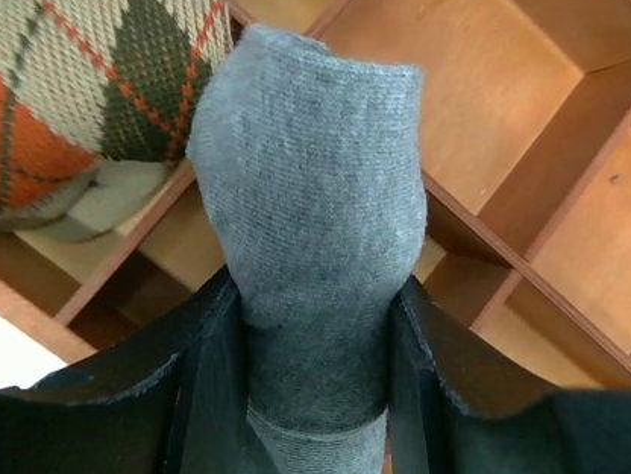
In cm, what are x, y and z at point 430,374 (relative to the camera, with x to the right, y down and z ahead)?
(1.5, 1.8, 7.9)

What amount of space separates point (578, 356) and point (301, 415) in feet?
0.396

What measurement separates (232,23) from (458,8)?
9.3cm

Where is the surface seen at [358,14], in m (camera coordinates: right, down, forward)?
(0.014, -0.072, 0.189)

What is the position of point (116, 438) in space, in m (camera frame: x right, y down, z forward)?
(-0.019, 0.019, 0.058)

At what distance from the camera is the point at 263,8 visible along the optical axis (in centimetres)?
18.3

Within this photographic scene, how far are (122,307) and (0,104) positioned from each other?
79 mm

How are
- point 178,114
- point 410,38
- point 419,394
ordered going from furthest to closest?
point 410,38 > point 178,114 > point 419,394

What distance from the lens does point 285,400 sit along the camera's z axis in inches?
4.86

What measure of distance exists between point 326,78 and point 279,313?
0.045m

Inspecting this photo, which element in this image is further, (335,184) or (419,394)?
(335,184)

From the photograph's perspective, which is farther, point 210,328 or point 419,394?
point 210,328

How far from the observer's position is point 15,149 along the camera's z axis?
0.424ft

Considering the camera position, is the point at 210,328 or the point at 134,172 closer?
the point at 210,328

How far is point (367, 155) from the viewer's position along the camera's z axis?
9.9 cm

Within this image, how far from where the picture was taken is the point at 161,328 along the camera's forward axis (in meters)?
0.099

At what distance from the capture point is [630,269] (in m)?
0.217

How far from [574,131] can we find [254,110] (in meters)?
0.130

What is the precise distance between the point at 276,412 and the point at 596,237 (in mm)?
146

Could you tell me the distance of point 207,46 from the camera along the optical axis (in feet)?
0.413

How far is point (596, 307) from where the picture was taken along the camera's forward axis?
0.215m

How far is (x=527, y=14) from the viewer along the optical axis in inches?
7.89

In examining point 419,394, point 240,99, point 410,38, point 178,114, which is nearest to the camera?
point 419,394
